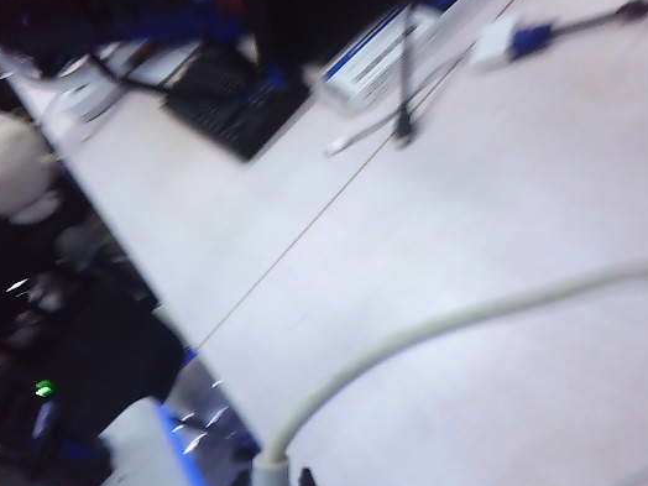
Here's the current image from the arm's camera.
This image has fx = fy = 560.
depth reading for pixel (188, 314) - 63.4 centimeters
pixel (64, 90) depth estimate - 132.4 centimeters
closest between pixel (409, 282) and pixel (570, 393) - Pixel (570, 393)
est. distance pixel (409, 282) to pixel (570, 393) - 16.3 centimeters
distance between pixel (64, 90) and pixel (188, 314) - 92.6 centimeters
camera-to-pixel (643, 309) distance - 34.9 centimeters
measured depth of pixel (536, 364) - 36.7 centimeters
pixel (348, 461)–pixel (643, 309) distance - 22.3 centimeters
